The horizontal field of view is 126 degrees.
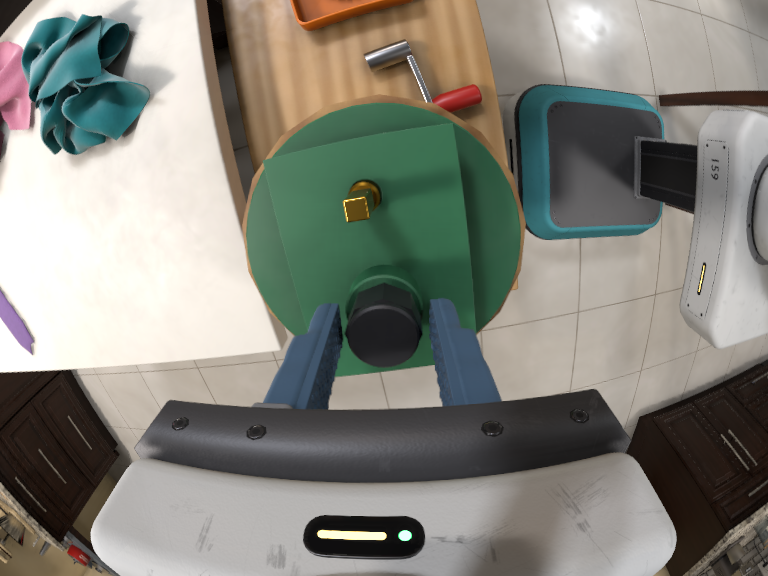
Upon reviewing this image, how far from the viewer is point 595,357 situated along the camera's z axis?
132.9cm

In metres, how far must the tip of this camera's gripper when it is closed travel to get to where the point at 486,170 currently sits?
0.10

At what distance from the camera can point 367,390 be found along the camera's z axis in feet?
4.64

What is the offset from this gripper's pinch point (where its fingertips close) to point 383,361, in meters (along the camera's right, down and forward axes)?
(-0.001, 0.017, -0.012)

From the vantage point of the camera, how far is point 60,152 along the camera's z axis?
286mm

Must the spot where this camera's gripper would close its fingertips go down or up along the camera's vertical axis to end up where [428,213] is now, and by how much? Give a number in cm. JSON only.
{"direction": "up", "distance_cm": 5.1}

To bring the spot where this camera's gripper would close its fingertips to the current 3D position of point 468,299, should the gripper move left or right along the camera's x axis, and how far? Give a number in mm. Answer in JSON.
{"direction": "right", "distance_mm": 44}

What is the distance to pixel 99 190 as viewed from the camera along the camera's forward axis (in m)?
0.31

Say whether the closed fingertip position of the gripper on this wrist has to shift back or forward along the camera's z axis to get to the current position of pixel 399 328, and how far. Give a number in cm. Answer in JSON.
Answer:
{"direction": "back", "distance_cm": 1.9}

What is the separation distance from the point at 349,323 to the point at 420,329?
0.03m

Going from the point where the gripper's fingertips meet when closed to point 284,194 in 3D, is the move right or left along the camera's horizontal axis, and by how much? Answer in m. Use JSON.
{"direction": "left", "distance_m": 0.050}

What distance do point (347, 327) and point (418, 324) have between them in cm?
3.1

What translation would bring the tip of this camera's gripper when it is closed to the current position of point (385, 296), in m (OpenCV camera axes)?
(0.000, -0.011, -0.017)

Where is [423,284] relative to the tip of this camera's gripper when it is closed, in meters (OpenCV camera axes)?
(0.020, -0.017, 0.017)

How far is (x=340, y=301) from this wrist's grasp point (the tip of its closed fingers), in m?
0.03

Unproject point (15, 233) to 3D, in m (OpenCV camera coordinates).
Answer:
(-0.590, -0.087, 0.328)

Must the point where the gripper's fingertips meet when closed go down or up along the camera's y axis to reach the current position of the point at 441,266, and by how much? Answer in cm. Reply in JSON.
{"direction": "up", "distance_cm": 2.6}

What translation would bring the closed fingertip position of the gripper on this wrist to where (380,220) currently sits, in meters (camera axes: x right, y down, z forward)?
(-0.002, -0.048, 0.005)

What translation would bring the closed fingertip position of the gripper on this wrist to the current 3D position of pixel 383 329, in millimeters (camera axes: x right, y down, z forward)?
(-1, 2, -19)

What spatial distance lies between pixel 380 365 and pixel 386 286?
3.5cm
